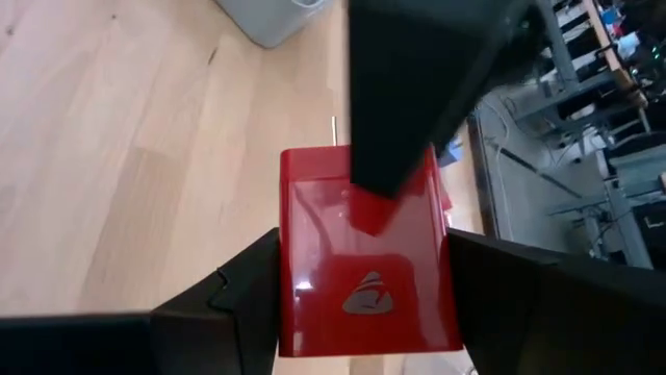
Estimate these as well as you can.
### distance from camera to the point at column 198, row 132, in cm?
The depth is 31.5 cm.

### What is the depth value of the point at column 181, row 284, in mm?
Depth: 265 mm.

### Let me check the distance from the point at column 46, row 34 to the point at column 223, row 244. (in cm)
21.6 cm

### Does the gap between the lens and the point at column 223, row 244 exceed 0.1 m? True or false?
True

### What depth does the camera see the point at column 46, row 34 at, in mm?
About 263 mm.

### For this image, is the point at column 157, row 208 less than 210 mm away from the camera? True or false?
False

